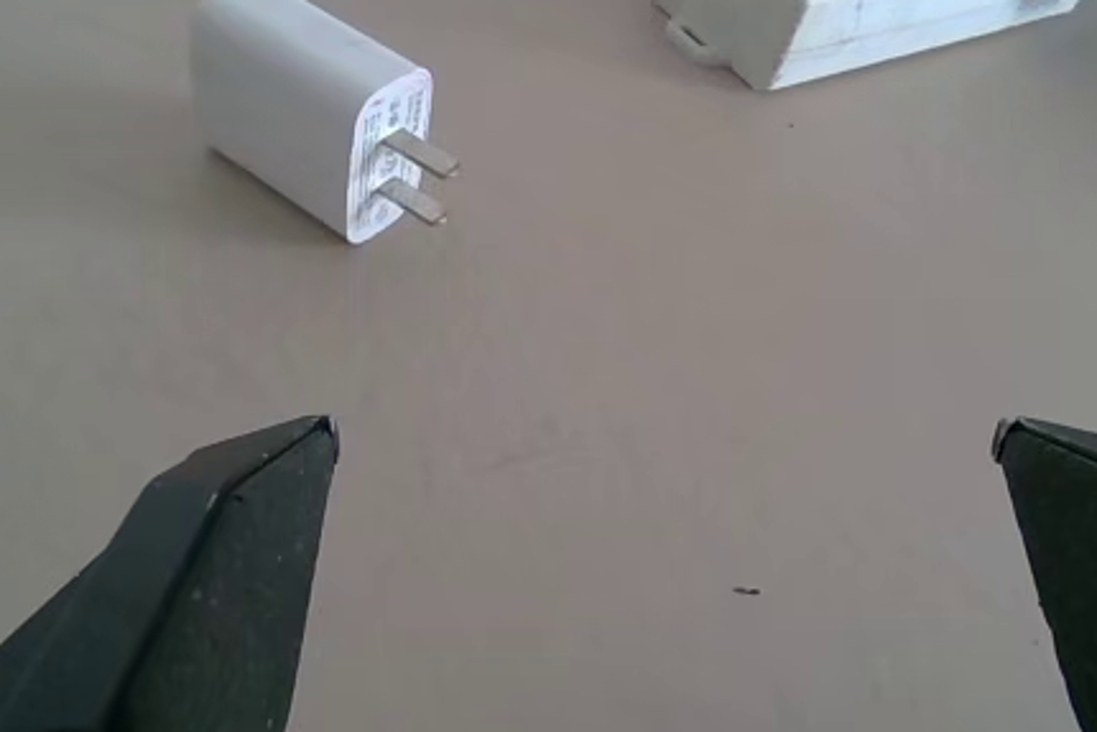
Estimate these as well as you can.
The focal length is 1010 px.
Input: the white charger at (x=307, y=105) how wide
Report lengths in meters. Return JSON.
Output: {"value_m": 0.054}
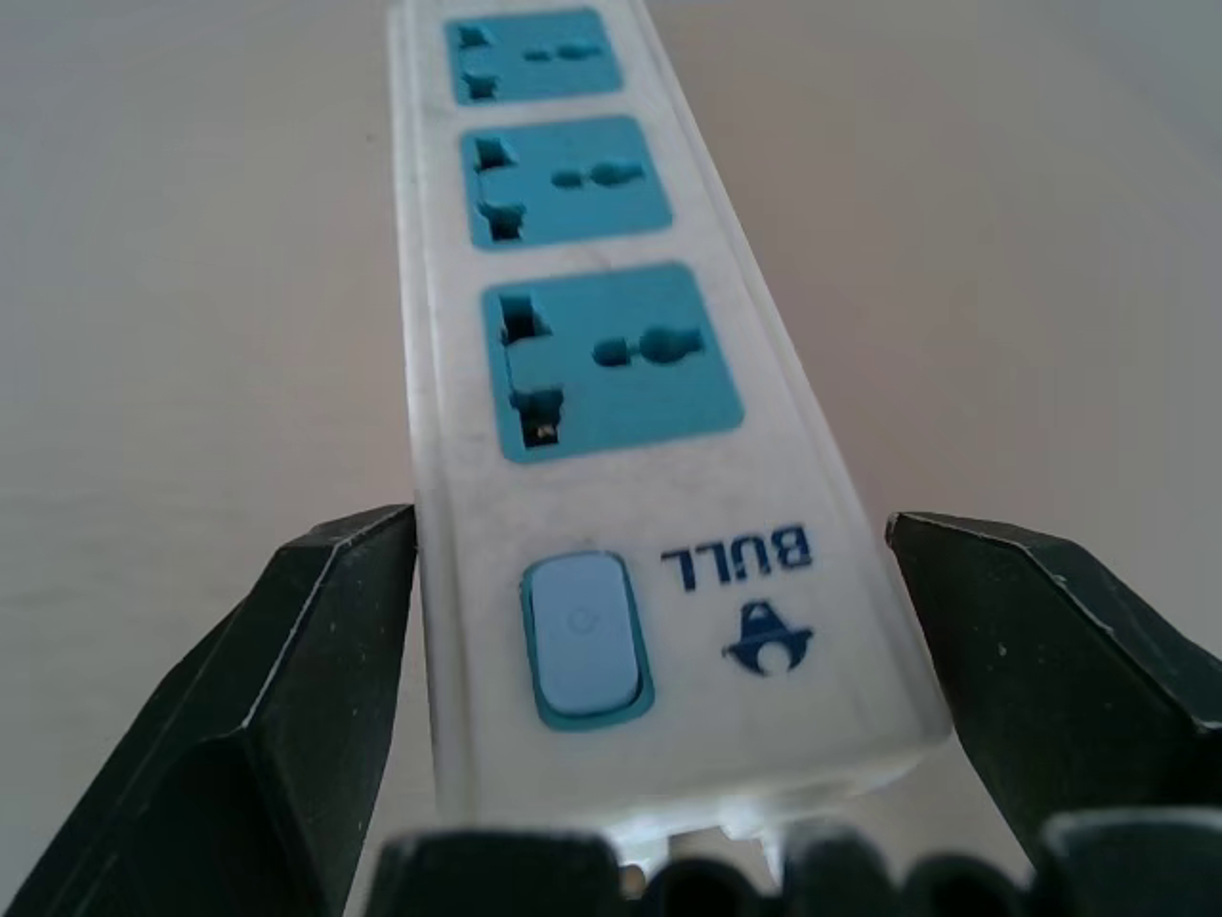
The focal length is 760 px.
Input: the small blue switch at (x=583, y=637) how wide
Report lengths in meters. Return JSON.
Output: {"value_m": 0.013}
